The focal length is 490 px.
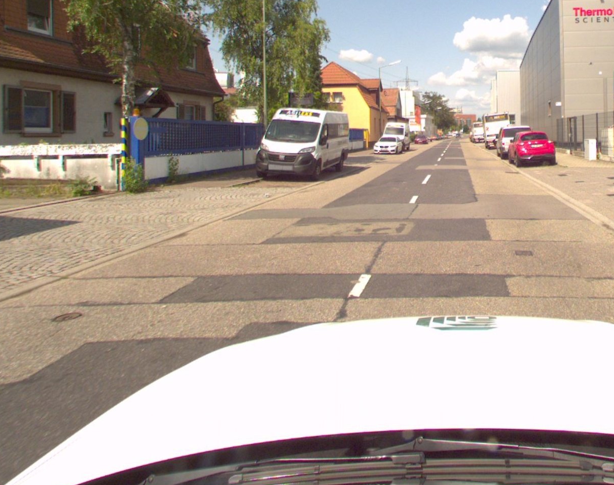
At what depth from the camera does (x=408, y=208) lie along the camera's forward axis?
385 inches

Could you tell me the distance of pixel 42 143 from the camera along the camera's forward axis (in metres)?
15.6

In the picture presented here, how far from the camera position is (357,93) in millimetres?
46071

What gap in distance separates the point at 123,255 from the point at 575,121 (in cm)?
2353

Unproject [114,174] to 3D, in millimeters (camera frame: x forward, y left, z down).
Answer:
(15122, 4885, -1938)

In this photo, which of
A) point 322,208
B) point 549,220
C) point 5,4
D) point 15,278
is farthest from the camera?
point 5,4

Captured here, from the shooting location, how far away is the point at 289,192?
555 inches

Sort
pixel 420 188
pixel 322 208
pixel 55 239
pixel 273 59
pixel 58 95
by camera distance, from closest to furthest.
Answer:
pixel 55 239 → pixel 322 208 → pixel 420 188 → pixel 58 95 → pixel 273 59

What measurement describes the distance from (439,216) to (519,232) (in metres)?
1.78

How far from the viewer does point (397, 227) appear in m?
7.91

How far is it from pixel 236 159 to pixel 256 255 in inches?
563

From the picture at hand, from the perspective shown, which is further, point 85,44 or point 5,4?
point 85,44

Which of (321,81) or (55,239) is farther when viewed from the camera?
(321,81)

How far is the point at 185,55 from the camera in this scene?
15648mm

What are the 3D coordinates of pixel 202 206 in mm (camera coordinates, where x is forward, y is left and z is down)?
(11762, 2094, -830)

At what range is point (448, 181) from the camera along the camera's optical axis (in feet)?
48.0

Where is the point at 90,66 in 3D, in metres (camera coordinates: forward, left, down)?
(18.99, 7.22, -6.12)

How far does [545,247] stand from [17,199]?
12675 millimetres

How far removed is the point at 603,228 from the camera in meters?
6.97

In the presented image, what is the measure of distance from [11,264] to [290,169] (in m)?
10.1

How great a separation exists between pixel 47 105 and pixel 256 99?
860 cm

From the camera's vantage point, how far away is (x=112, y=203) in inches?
501

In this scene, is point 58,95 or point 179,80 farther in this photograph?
point 179,80
